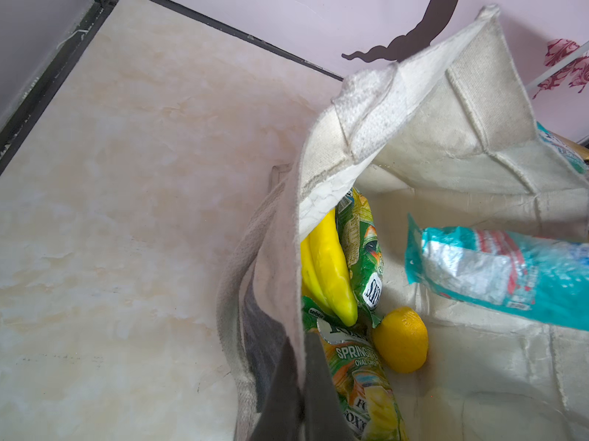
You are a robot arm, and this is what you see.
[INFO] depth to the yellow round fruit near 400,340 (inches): 11.2
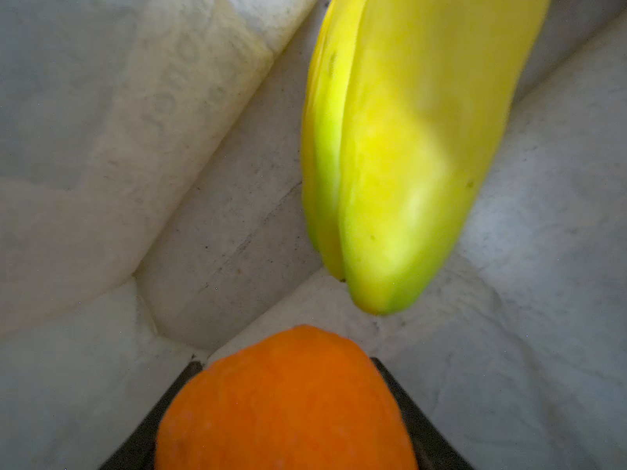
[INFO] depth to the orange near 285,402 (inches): 2.3
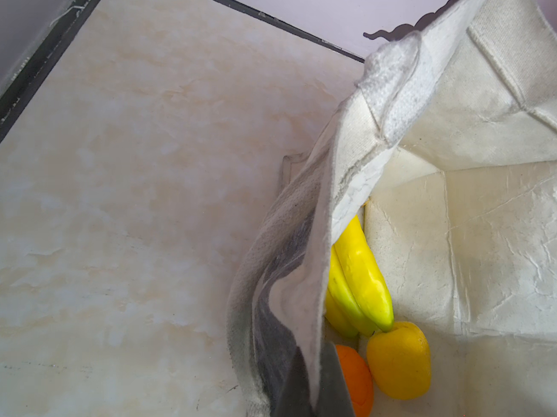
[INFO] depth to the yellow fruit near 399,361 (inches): 10.4
